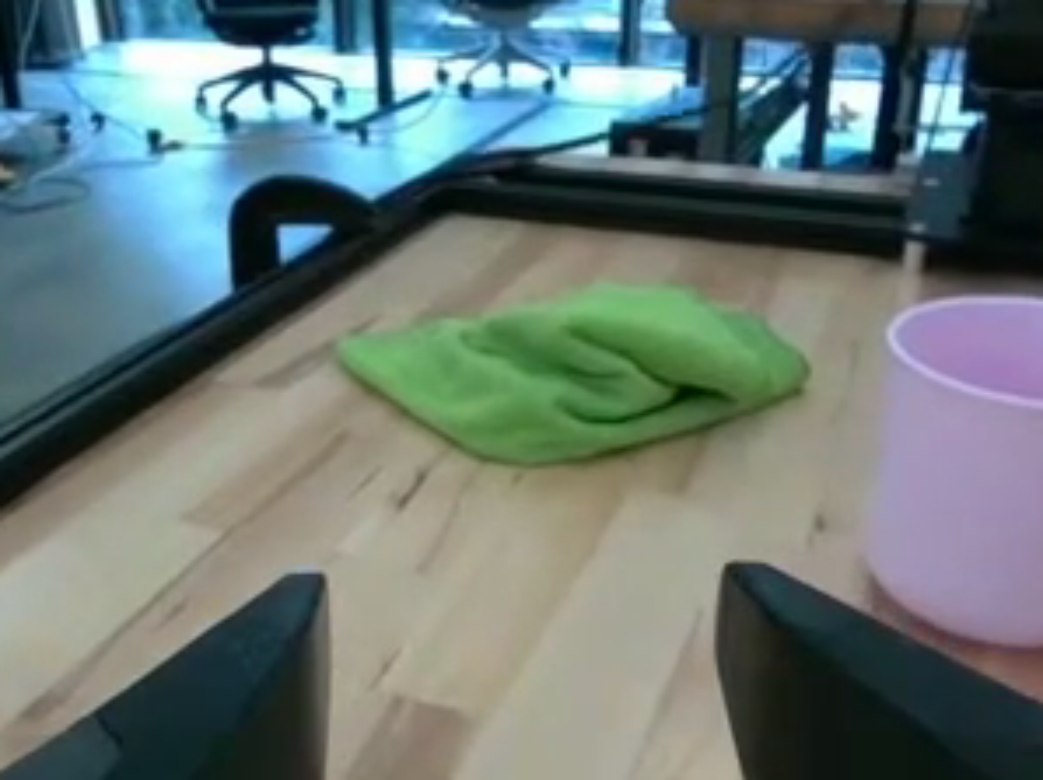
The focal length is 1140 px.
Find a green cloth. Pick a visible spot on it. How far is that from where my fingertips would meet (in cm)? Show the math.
Where the fingertips would meet: pixel (519, 618), depth ≈ 11.0 cm
Green cloth: pixel (561, 379), depth ≈ 47.5 cm
Ahead = object depth - fingertip depth = 47.5 - 11.0 = 36.5 cm
Right of the fingertips ≈ 5.2 cm
Down from the fingertips ≈ -3.6 cm
Straight-line distance = √(ahead² + right² + down²) = √(36.5² + 5.2² + (-3.6)²) = 37.0 cm
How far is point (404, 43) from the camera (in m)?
5.016
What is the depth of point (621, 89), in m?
4.703
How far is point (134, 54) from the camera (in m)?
5.663
